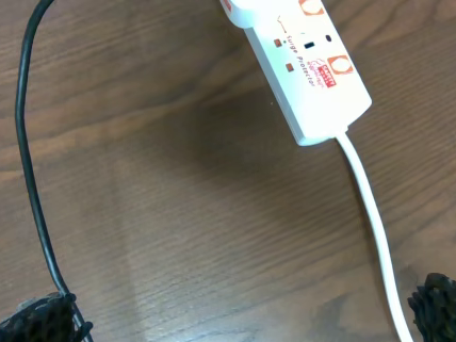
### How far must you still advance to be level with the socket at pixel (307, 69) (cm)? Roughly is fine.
Around 21 cm.

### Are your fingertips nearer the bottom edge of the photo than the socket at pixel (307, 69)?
Yes.

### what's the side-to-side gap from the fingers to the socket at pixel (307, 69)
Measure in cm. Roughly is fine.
Right: 5 cm.

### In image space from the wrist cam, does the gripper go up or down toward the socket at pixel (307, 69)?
Up.

